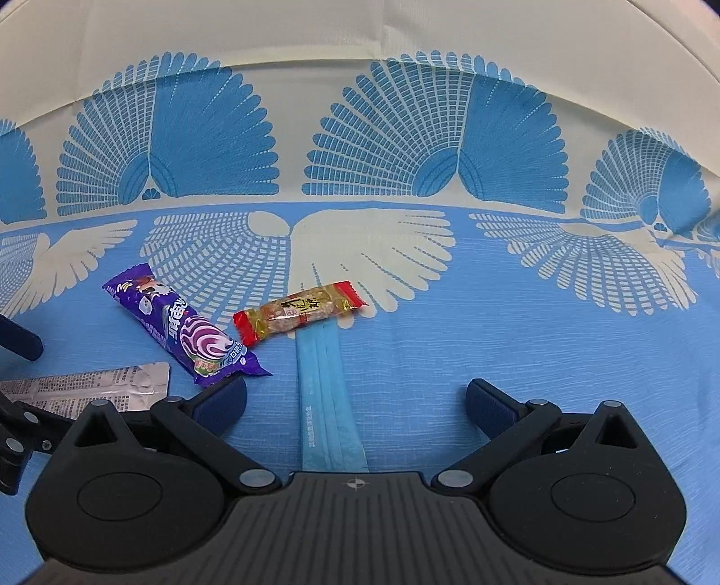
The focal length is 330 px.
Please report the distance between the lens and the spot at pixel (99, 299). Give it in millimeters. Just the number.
196
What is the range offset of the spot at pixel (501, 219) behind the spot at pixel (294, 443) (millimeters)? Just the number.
164
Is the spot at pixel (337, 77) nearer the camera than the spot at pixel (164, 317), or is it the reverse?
spot at pixel (164, 317)
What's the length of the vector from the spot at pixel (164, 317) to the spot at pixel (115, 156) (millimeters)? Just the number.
238
